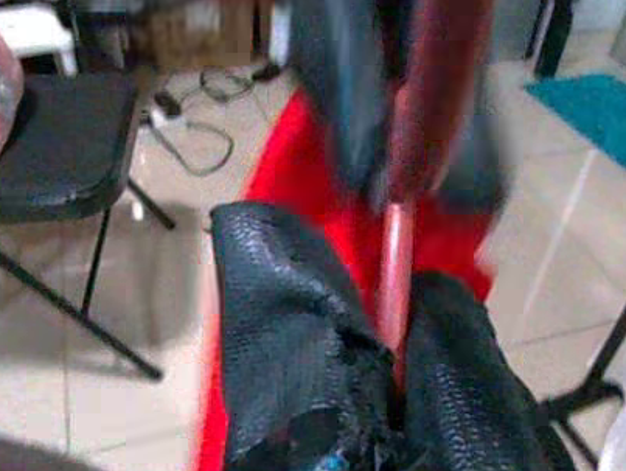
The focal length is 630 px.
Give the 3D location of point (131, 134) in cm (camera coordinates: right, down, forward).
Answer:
(-30.3, -16.8, 104.2)

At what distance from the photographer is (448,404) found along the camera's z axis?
0.213 ft

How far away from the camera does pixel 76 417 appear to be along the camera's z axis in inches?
40.35

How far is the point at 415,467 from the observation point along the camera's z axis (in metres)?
0.060

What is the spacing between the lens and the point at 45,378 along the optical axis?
107.8cm

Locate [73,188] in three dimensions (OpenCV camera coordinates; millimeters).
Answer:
(-346, -68, 906)

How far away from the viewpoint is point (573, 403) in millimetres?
994

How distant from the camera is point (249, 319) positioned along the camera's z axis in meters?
0.073

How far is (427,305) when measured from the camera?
3.20 inches

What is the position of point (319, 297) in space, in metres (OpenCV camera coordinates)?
(0.001, 0.007, 0.071)

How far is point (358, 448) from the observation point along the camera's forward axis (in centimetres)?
5.6

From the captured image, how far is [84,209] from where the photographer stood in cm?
91.1
